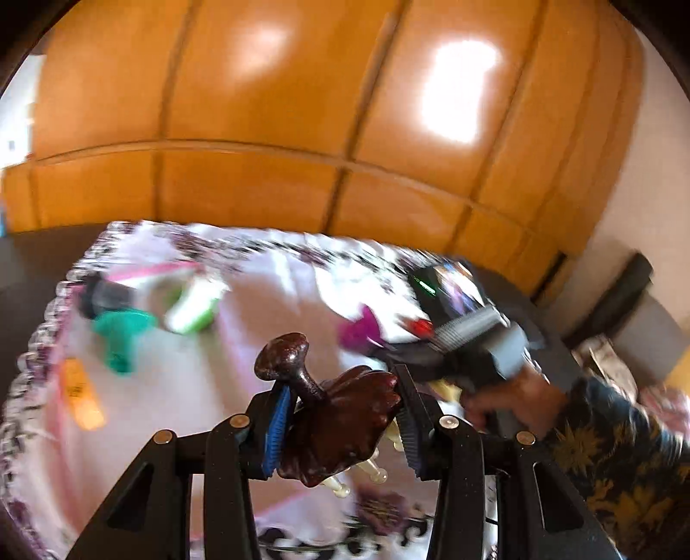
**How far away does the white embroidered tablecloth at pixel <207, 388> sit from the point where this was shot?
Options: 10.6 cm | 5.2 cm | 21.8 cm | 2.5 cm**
21.8 cm

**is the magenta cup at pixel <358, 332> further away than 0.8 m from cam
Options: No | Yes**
No

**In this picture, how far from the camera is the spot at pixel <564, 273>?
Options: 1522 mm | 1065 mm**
1065 mm

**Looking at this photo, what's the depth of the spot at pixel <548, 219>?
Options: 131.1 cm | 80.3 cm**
80.3 cm

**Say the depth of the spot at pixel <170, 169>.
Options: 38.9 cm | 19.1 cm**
38.9 cm

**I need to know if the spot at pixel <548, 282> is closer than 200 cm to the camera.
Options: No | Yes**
Yes

